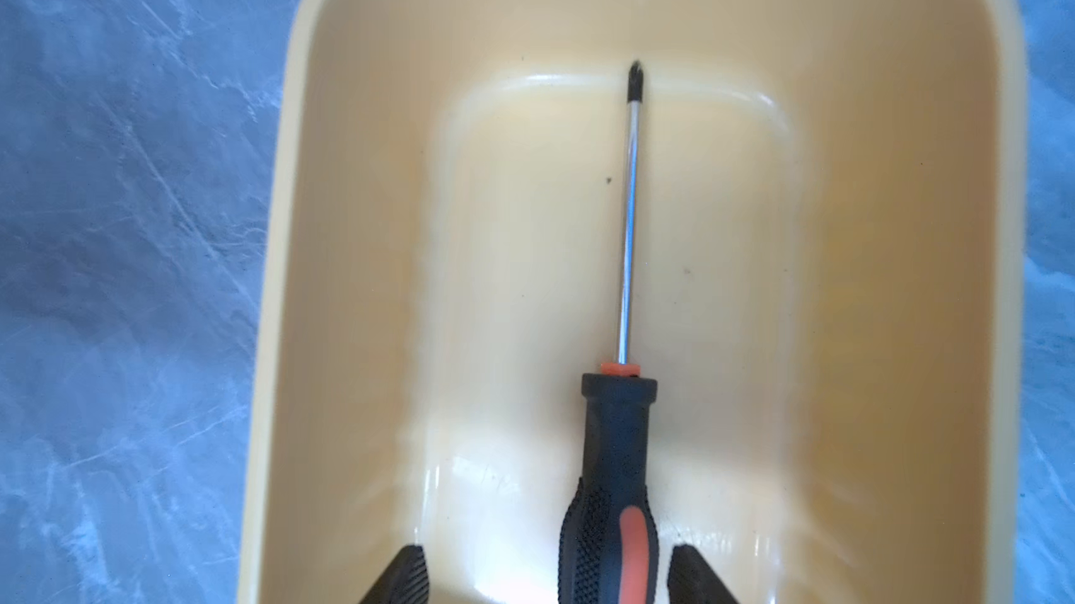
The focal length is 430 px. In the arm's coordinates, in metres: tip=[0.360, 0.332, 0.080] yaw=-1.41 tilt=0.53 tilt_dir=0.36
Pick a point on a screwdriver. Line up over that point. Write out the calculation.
Screwdriver: pixel (610, 543)
Where the gripper would land: (569, 501)
Gap right in the image ≈ 0.013 m
Gap up in the image ≈ -0.007 m
Image right, in the arm's axes = (cos(yaw), sin(yaw)) = (cos(-1.41), sin(-1.41)) = (0.160, -0.987)
Image up, in the arm's axes = (-sin(yaw), cos(yaw)) = (0.987, 0.160)
Move = gap right × image right + gap up × image up = 0.013 × (0.160, -0.987) + (-0.007) × (0.987, 0.160) = (-0.005, -0.014) m
Goal = tip + move = (0.360, 0.332) + (-0.005, -0.014) = (0.355, 0.318) m
Length of the move = √((-0.005)² + (-0.014)²) = 0.015 m
Lined up before moving (within 0.02 m)? 0.015 < 0.02, so yes
